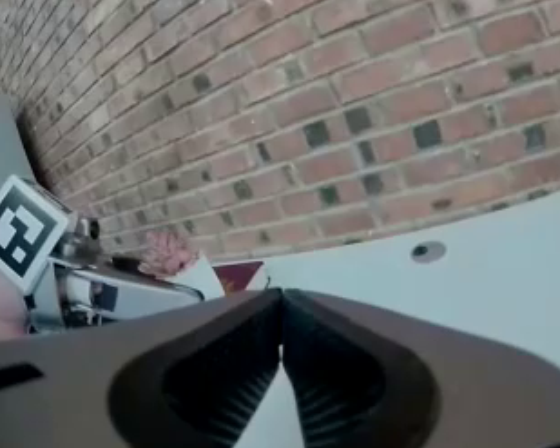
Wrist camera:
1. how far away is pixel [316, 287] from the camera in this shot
18.8 inches.
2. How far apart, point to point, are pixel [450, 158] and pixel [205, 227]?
21.3 inches.
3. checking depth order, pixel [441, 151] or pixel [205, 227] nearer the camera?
Pixel [441, 151].
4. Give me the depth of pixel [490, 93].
12.7 inches.
